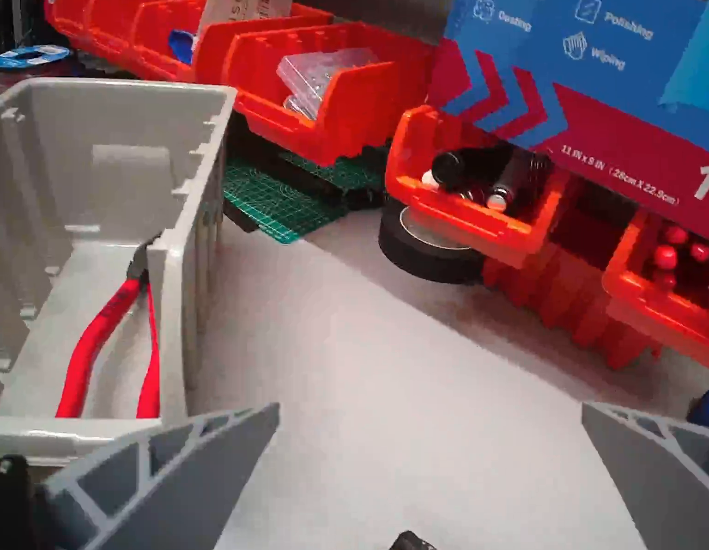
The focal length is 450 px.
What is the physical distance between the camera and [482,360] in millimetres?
310

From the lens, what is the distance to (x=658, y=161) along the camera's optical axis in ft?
0.570

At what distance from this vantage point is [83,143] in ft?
1.050

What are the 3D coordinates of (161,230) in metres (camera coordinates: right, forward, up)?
(-0.151, 0.362, 0.035)

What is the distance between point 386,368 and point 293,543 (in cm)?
12.2

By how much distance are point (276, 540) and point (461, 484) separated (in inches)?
3.93

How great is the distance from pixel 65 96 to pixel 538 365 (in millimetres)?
379

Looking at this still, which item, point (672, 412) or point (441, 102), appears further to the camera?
point (672, 412)

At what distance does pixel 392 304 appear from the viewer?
34.7cm

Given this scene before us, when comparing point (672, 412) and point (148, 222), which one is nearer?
point (672, 412)

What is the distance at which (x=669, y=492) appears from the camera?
0.066 metres

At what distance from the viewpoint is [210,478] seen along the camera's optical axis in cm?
8.5

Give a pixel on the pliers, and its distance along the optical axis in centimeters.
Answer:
(93, 335), 24.4 centimeters

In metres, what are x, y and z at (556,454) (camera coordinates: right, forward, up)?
(0.120, 0.252, -0.110)

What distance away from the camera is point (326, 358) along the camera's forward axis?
297 mm

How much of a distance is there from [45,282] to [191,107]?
156 millimetres

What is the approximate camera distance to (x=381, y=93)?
32.4 cm

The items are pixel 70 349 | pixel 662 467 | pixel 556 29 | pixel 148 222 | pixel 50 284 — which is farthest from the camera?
pixel 148 222
